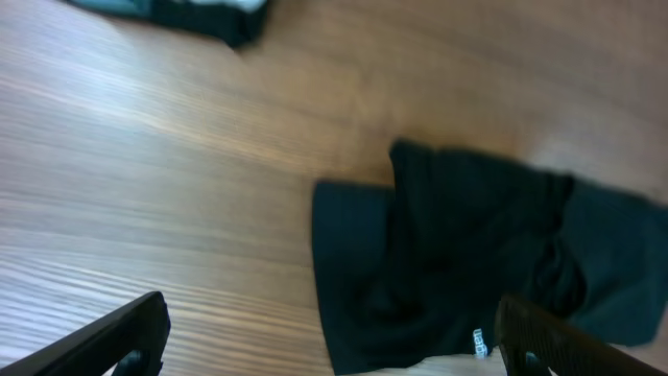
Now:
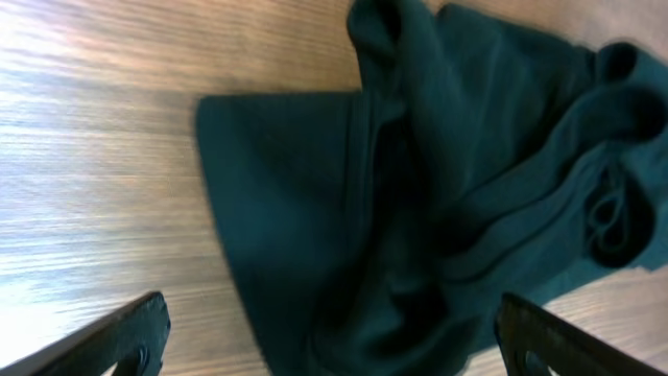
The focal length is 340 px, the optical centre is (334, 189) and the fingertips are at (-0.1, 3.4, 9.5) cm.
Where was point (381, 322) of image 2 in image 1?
[379, 301]
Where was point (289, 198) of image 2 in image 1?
[349, 234]
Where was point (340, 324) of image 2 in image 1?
[360, 297]
